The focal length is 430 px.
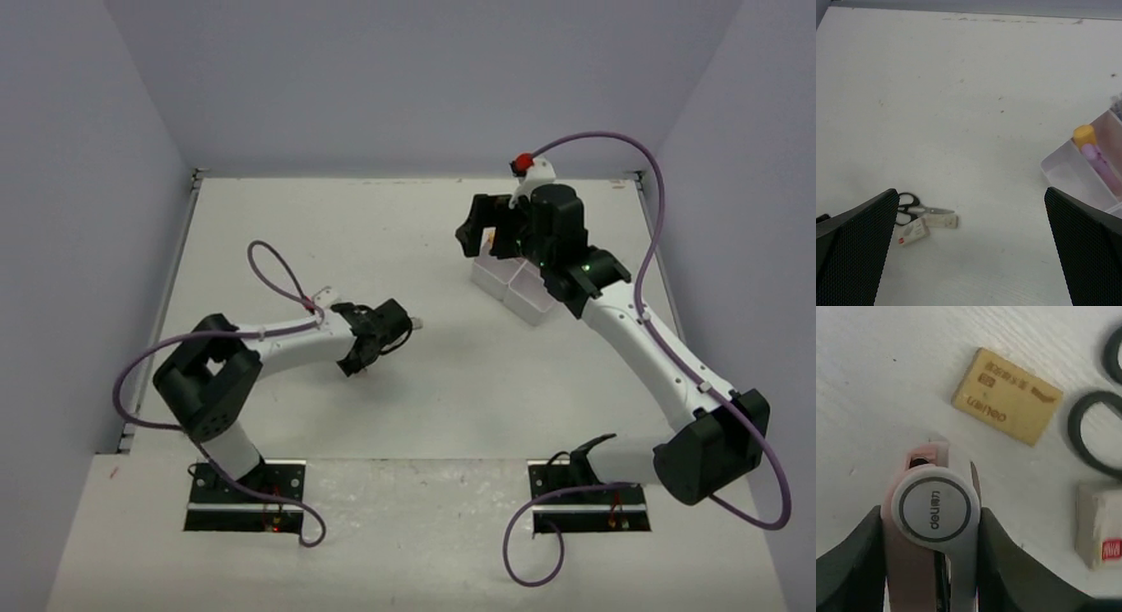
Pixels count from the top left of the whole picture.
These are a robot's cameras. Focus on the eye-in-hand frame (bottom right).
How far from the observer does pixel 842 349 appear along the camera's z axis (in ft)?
0.485

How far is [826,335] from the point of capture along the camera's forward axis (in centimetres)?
14.6

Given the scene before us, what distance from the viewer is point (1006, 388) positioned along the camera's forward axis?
14.4 cm

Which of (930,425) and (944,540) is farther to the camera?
(930,425)

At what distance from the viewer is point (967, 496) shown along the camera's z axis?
124 mm

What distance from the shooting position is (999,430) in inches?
5.82

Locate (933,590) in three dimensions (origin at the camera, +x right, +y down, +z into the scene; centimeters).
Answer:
(-1.1, 4.1, 13.4)

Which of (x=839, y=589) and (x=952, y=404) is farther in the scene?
(x=952, y=404)

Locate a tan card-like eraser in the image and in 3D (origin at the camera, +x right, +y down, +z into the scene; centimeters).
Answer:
(1008, 396), at (1.3, -2.1, 14.5)

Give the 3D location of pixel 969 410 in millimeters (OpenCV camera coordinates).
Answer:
(0, -16, 145)

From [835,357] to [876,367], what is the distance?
1.4cm

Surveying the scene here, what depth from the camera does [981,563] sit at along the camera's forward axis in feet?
0.422

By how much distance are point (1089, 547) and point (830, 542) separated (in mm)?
98

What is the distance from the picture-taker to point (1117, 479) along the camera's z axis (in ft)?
0.551

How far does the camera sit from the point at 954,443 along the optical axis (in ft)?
0.524

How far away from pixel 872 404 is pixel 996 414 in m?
0.044

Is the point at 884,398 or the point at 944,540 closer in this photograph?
the point at 944,540

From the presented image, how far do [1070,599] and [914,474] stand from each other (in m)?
0.058
